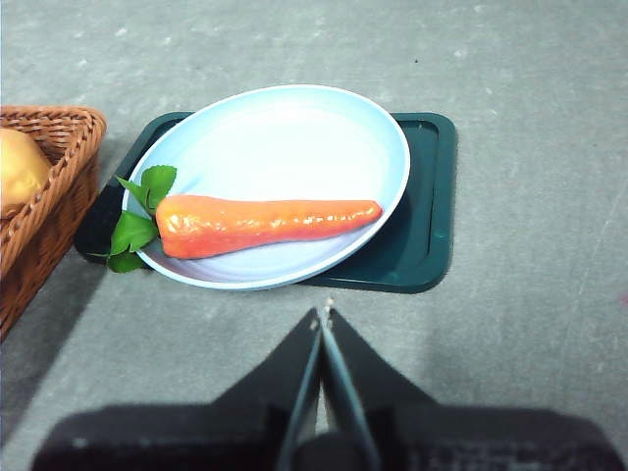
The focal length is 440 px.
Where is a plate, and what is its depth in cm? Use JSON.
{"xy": [288, 141], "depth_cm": 35.3}
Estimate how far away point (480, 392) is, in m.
0.224
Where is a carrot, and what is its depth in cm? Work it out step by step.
Location: (199, 226)
Endpoints: (158, 225), (345, 231)
Size in pixels = √((345 - 158)² + (231 - 225)²) = 187 px
True size ≈ 11.4 cm
Distance from the camera = focal length × true size / size in pixels = 440 × 11.4 / 187 = 26.8 cm
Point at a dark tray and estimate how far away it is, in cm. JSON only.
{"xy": [404, 259], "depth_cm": 27.4}
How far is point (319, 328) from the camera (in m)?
0.113
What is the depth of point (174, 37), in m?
0.529
